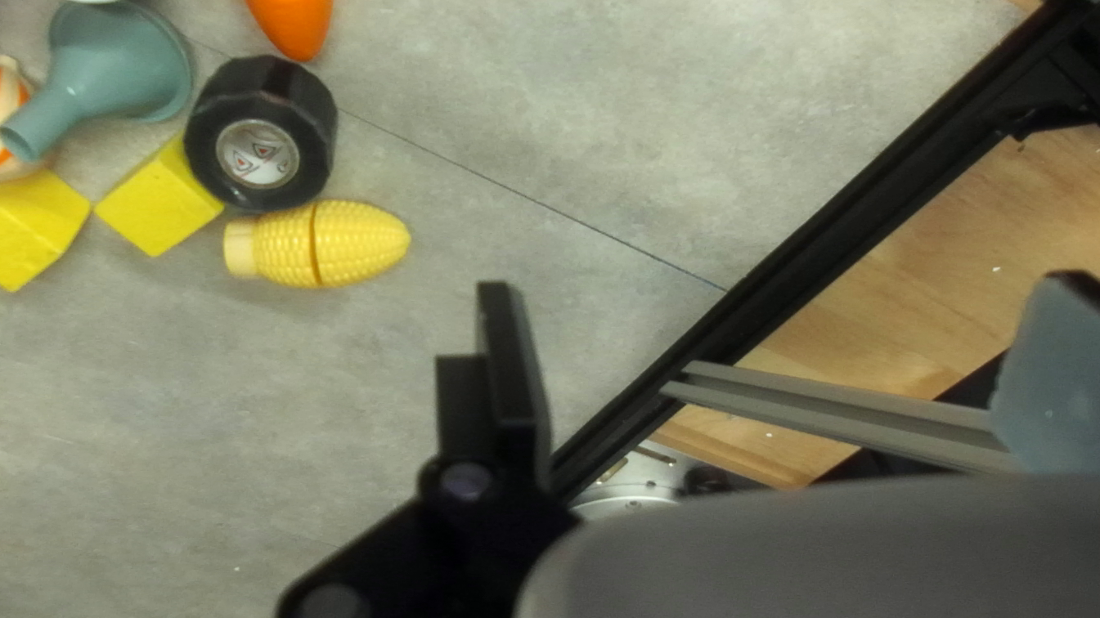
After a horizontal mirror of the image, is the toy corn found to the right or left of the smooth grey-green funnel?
left

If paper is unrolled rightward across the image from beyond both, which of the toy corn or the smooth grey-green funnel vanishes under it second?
the toy corn

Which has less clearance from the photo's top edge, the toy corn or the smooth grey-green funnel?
the smooth grey-green funnel

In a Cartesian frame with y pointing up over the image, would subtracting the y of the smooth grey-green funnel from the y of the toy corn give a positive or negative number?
negative

